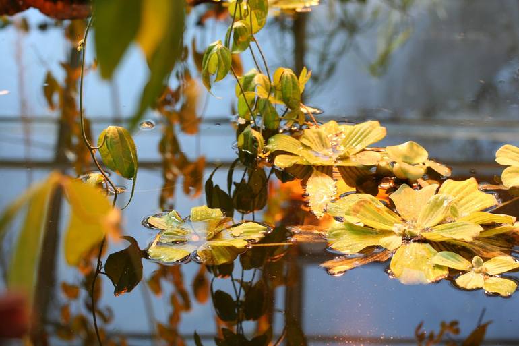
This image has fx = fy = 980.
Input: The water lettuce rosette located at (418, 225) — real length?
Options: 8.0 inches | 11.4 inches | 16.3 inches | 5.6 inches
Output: 5.6 inches
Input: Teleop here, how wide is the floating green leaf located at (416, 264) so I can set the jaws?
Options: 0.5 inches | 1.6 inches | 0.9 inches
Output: 1.6 inches
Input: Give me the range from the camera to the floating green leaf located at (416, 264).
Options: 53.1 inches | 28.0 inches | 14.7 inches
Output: 28.0 inches
